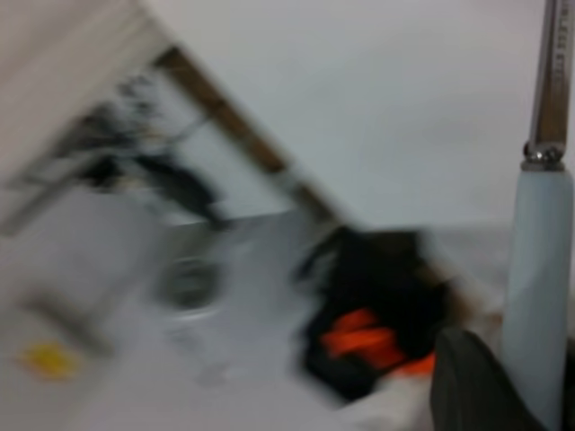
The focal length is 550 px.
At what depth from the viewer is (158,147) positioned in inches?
55.14

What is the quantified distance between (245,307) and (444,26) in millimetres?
1818

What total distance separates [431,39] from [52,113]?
1.636ft

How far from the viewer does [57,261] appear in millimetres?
2164

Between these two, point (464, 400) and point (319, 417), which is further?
point (319, 417)

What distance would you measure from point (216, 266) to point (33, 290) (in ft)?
2.36

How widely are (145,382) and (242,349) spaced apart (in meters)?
0.42

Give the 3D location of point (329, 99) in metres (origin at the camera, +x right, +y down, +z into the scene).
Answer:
(0.051, -0.133, 0.599)

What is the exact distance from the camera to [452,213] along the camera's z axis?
0.63 m

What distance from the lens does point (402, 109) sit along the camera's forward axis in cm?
52.9

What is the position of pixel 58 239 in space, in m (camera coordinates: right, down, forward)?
(-0.875, 0.075, 2.152)

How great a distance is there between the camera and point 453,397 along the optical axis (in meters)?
0.10

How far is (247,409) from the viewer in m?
2.19

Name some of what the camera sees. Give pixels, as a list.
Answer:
- blue spoon (538, 287)

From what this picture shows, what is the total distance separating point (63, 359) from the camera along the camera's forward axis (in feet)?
7.03

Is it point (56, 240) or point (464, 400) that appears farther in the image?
point (56, 240)

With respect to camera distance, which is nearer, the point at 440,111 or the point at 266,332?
the point at 440,111

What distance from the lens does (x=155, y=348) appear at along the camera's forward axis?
2.23 meters
